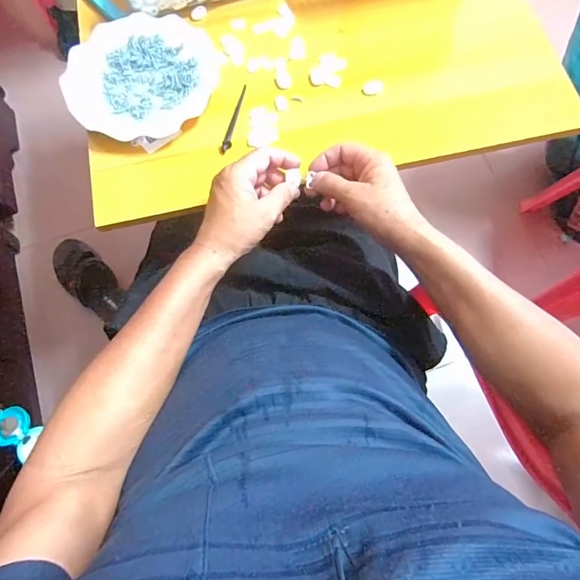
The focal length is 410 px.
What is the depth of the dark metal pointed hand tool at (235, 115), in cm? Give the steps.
Edge pixels: (246, 86), (221, 154)
True size across the view ≈ 8.9 cm
Size in the image = sqrt((246 - 221)^2 + (154 - 86)^2) = 72 px
Distance from the camera = focal length * true size / size in the image = 410 * 8.9 / 72 = 50.7 cm
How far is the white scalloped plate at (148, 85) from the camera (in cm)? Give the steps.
Edge pixels: (59, 78), (218, 77)
True size across the view ≈ 19.7 cm
Size in the image = sqrt((218 - 59)^2 + (78 - 77)^2) = 159 px
Distance from the camera = focal length * true size / size in the image = 410 * 19.7 / 159 = 50.8 cm
